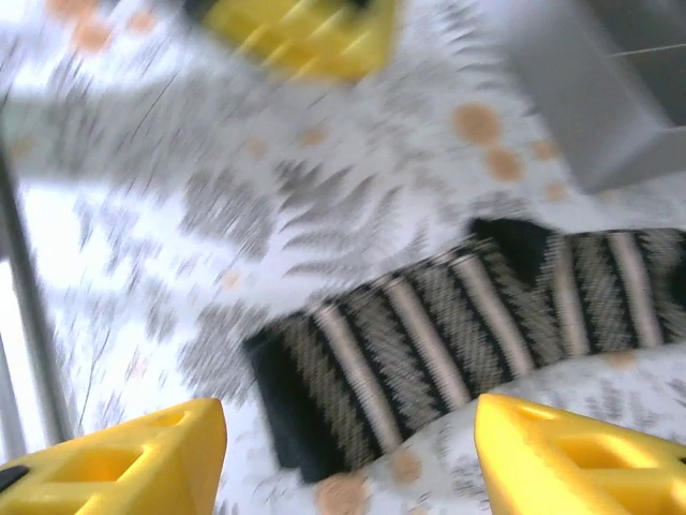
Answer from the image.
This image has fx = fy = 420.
Which of these is closer to the viewer: the point at (92, 69) or the point at (74, 275)? Use a full sentence.
Comparing the point at (92, 69) and the point at (74, 275), the smaller distance from the camera belongs to the point at (74, 275).

Guess how far the point at (427, 58) is from the lens. In inches, please. Use a full sentence.
The camera depth at the point at (427, 58) is 13.9 inches.

dist the point at (427, 58) to the point at (41, 476) (inches)? Use a full sentence.
The distance of the point at (427, 58) from the point at (41, 476) is about 14.6 inches.

which one is more distant the point at (41, 476) or the point at (543, 172)
Use a full sentence.
Between the point at (41, 476) and the point at (543, 172), the more distant from the lens is the point at (543, 172).

